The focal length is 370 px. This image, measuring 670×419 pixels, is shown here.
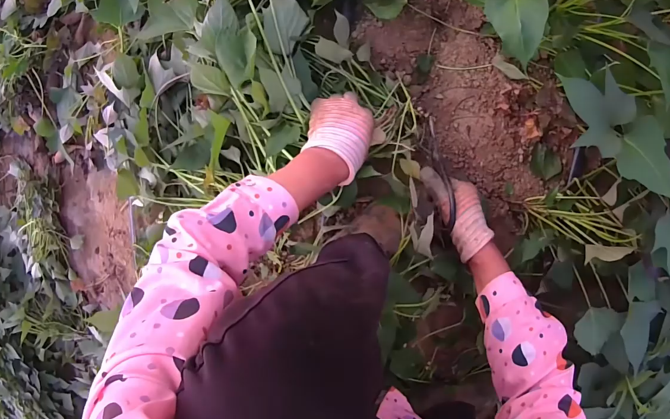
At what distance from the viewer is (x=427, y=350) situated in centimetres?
56.9

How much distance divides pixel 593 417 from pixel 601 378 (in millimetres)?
78

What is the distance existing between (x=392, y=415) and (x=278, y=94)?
46.5 centimetres

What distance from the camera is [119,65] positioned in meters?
0.53

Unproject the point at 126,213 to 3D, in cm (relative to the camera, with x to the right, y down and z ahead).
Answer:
(-49.7, 0.5, 77.3)

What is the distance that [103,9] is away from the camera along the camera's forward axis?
1.660ft

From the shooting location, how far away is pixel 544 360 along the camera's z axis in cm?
35.4

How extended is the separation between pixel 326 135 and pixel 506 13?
26.3cm

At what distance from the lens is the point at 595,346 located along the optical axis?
1.176ft

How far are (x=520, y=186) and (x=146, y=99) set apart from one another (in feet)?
2.05

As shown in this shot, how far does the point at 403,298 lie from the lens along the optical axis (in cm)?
48.4

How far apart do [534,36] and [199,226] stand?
0.36 meters

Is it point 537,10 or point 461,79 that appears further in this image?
point 461,79

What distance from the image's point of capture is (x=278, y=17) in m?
0.46

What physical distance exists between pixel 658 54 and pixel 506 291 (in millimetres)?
331

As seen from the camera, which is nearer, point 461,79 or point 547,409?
point 547,409

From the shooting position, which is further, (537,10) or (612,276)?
(612,276)

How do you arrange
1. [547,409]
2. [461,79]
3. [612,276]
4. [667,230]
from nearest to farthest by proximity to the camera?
[667,230] < [547,409] < [612,276] < [461,79]

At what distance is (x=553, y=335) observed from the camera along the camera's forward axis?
1.220 ft

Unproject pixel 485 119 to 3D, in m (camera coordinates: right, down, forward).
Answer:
(0.232, -0.141, 0.519)

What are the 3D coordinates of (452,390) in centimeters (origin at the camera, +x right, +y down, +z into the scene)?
(21.4, 32.6, 58.2)

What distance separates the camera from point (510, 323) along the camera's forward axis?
395 millimetres

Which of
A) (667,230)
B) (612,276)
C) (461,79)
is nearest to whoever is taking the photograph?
(667,230)
